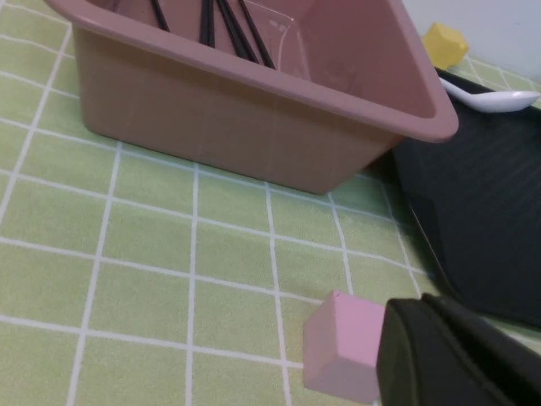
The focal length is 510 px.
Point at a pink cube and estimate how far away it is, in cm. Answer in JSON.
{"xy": [346, 346], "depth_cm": 22.6}
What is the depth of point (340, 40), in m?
0.42
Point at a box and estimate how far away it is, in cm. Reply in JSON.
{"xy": [226, 107], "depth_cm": 26.7}
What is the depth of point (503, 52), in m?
0.63
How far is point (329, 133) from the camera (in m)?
0.28
